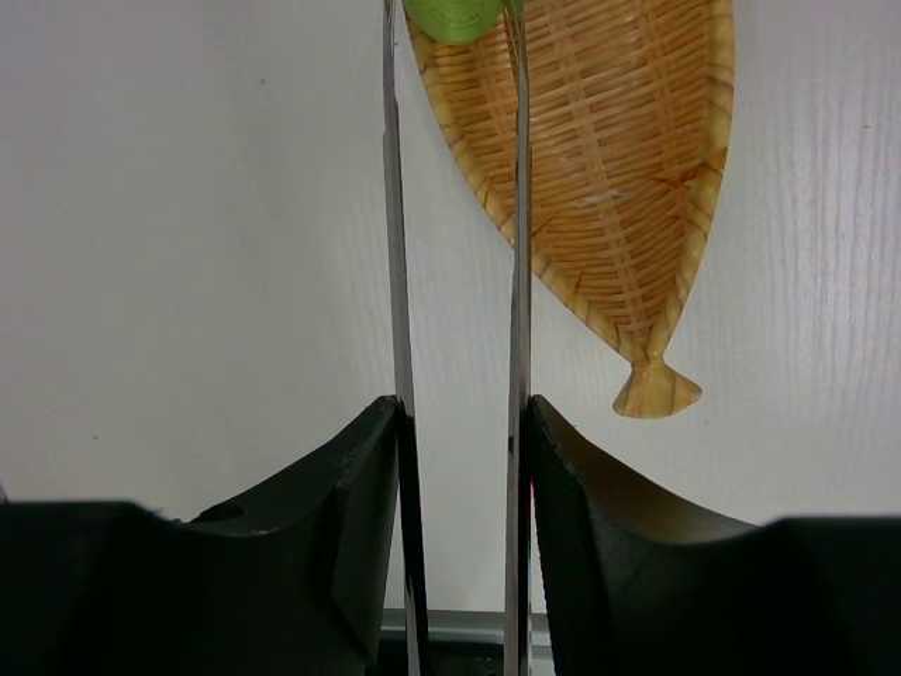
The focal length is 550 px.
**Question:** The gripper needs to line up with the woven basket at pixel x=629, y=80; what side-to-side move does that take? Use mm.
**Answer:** Right by 63mm

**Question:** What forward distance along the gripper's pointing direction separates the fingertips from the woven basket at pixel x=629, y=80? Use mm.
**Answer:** Around 126mm

